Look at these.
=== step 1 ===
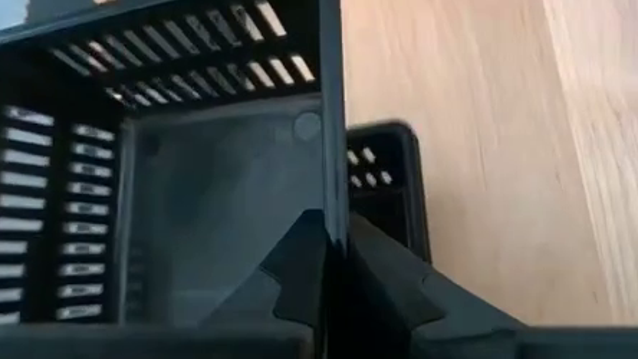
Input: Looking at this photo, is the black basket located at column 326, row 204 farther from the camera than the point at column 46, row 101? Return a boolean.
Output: false
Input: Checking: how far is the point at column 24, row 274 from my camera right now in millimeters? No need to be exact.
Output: 140
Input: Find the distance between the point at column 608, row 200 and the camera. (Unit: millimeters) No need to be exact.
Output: 182
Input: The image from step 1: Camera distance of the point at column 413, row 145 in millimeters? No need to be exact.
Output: 156
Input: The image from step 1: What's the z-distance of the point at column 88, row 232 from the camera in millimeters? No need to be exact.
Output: 159
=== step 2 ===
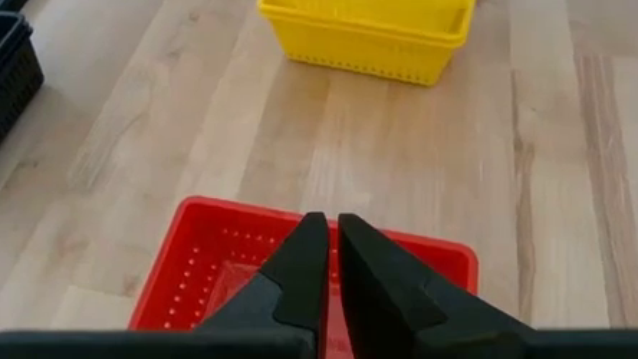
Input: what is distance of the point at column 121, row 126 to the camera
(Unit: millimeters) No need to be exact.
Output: 370
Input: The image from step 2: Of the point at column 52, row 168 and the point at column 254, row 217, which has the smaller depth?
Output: point at column 254, row 217
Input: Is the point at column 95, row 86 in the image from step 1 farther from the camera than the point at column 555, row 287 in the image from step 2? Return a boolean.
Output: false
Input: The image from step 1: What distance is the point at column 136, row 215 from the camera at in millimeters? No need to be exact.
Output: 169
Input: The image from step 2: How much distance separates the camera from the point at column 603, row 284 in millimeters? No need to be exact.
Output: 285
